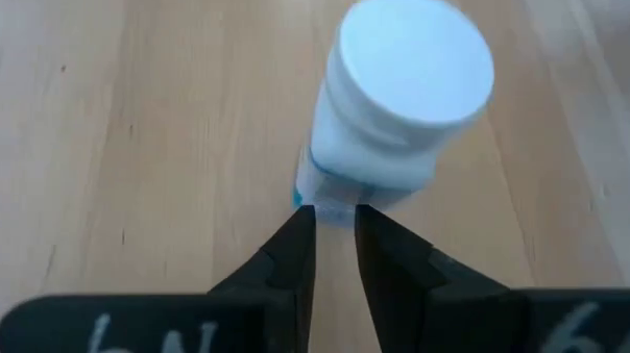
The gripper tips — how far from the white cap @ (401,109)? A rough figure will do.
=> About 5 centimeters.
